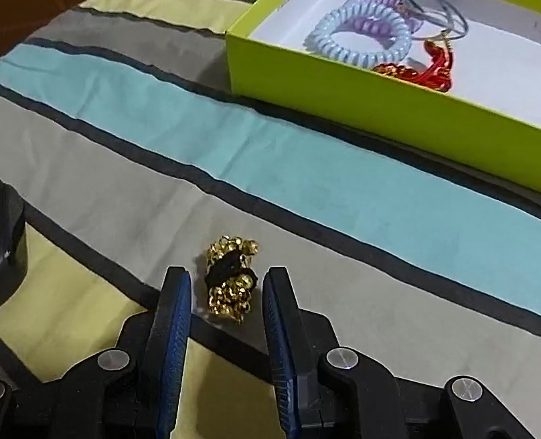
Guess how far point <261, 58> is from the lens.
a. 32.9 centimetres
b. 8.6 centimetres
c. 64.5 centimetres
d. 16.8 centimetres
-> d
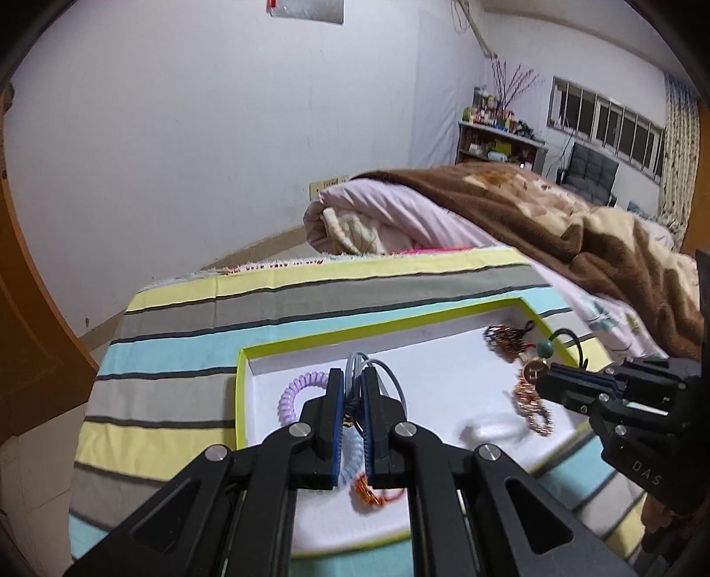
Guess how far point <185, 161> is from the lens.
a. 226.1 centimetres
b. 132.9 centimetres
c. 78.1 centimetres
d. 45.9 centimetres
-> c
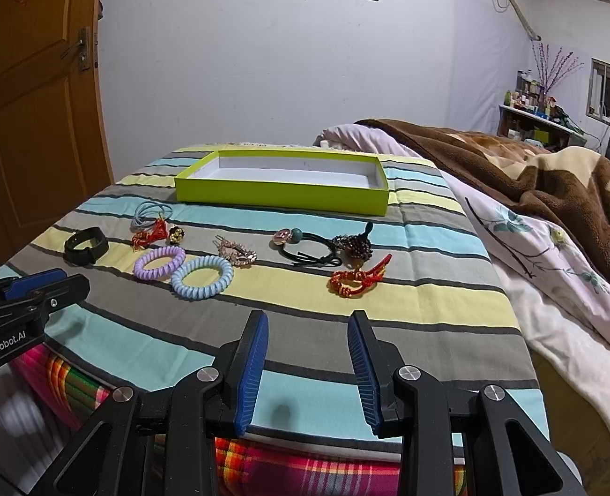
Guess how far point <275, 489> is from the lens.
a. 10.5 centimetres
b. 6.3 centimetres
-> a
